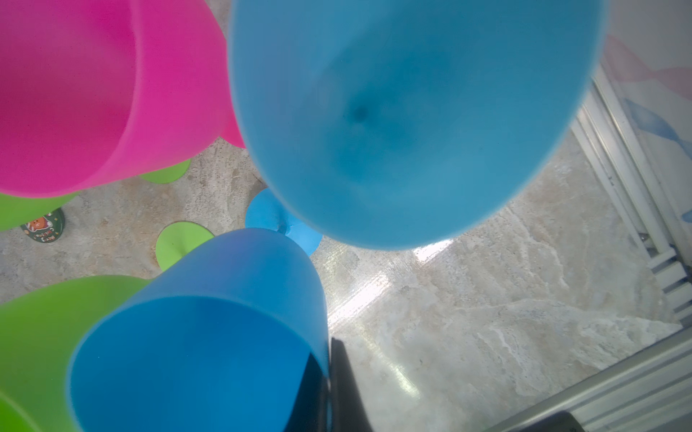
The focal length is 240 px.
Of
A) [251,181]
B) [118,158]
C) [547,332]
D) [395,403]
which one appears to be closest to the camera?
[118,158]

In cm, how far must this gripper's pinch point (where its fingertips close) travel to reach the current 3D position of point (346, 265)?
16.1

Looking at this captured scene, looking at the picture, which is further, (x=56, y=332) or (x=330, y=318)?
(x=330, y=318)

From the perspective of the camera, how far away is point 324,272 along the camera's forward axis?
25.8cm

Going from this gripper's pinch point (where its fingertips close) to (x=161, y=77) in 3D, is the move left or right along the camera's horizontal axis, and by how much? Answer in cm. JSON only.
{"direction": "left", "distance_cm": 4.3}

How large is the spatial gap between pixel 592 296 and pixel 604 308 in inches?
0.78

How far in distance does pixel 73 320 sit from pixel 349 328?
22.8 centimetres

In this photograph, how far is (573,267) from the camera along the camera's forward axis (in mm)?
240

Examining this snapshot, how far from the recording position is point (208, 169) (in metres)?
0.234

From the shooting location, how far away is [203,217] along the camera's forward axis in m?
0.248

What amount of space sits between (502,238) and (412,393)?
8.07 inches

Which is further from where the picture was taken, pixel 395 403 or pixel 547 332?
pixel 395 403

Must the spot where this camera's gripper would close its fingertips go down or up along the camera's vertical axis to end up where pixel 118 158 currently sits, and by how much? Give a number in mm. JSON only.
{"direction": "up", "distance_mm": 65}

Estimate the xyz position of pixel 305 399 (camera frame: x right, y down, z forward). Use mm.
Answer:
(-6, 46, 64)

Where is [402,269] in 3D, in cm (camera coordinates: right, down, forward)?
(7.8, 5.2, 25.2)

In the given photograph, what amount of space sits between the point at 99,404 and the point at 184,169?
19.3 cm

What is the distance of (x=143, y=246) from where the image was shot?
0.856 ft

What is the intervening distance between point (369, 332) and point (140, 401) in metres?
0.225

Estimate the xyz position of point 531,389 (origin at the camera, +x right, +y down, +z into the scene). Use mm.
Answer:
(241, 192, 285)

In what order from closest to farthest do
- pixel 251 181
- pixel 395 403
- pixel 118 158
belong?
1. pixel 118 158
2. pixel 251 181
3. pixel 395 403

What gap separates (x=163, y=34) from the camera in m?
0.062

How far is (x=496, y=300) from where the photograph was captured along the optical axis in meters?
0.256

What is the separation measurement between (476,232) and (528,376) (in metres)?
0.188

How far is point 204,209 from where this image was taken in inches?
9.66

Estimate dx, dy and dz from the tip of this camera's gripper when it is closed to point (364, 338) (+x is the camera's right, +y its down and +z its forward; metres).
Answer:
(0.043, 0.081, 0.184)

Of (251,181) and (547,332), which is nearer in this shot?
(251,181)

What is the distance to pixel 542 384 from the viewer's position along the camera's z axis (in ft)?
0.924
